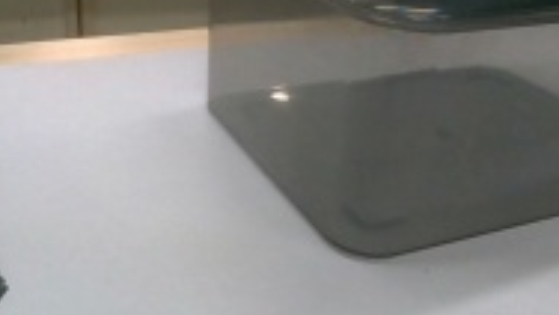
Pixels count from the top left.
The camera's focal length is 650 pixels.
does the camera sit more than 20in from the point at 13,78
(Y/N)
N

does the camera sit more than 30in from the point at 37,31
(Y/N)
Y

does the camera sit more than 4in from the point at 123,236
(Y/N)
Y

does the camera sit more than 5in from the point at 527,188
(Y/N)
Y

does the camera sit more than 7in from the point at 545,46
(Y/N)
Y

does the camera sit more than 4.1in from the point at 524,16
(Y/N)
Y

